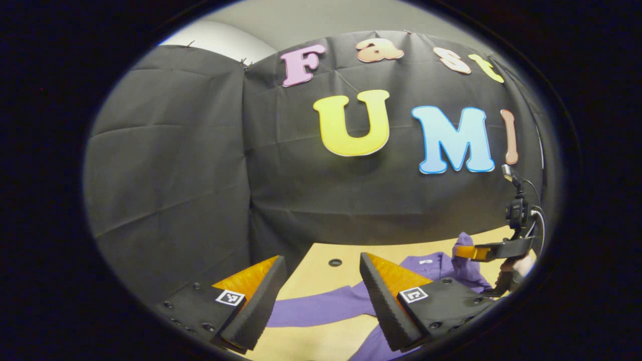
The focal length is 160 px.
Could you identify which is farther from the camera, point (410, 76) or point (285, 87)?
point (285, 87)

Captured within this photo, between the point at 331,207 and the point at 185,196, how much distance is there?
0.740 m

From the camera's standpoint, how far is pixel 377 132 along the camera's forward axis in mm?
652

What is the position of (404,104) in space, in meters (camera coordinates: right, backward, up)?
(0.380, -0.574, 0.417)

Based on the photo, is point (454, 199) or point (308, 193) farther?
point (308, 193)

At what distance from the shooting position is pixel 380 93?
2.015ft

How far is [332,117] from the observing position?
73.3 cm

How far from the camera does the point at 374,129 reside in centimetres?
65.8

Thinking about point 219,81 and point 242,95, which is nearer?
point 219,81

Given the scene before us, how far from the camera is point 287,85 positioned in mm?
802

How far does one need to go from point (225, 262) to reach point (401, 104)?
1304 millimetres

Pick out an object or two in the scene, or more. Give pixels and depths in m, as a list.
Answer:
- shirt (431, 263): 0.435 m
- table (321, 271): 0.548 m

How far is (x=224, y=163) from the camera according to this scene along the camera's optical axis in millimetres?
838

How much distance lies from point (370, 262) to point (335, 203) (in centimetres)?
62.5

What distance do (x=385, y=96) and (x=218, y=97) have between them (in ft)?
3.304

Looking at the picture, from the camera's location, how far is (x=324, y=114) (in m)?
0.746

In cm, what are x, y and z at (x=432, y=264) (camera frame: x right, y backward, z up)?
(42.6, -42.8, -34.7)

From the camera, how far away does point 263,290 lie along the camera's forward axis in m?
0.081
